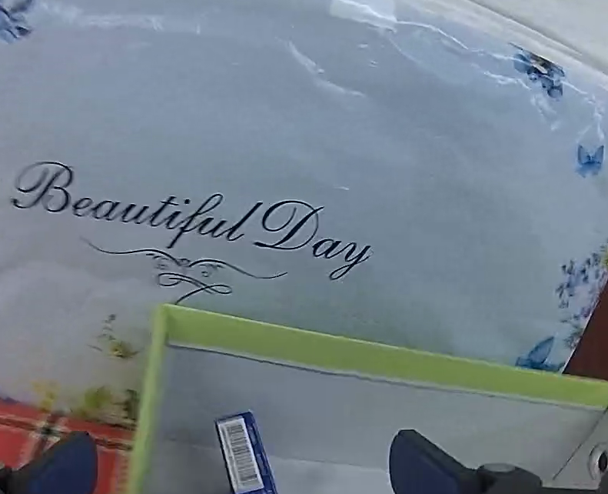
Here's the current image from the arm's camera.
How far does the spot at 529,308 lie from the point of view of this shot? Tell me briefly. About 0.305 meters from the camera.
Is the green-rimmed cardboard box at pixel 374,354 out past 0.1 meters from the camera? Yes
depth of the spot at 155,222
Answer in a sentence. Its depth is about 0.260 meters.
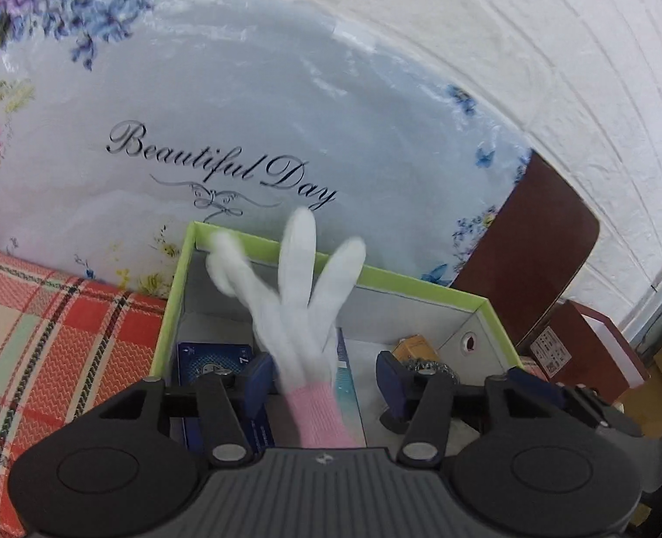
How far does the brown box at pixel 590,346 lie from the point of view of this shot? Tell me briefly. About 0.347 meters from the camera.
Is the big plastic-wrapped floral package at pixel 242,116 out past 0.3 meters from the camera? No
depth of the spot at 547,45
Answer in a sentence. Its depth is about 0.193 meters.
